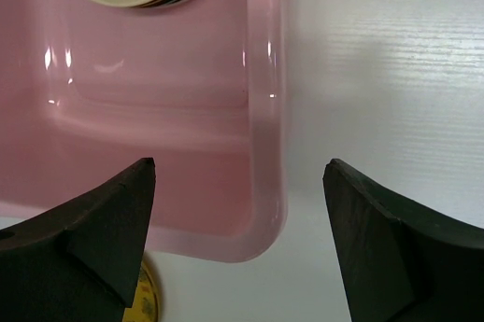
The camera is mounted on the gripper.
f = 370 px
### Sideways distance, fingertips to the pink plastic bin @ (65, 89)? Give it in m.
Estimate: 0.182 m to the left.

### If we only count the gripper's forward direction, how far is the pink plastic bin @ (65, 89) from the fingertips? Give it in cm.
It's 18.8 cm.

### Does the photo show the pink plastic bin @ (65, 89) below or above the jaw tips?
In the photo, the pink plastic bin @ (65, 89) is above the jaw tips.

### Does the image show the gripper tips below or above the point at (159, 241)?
The gripper tips appear above the point at (159, 241) in the image.

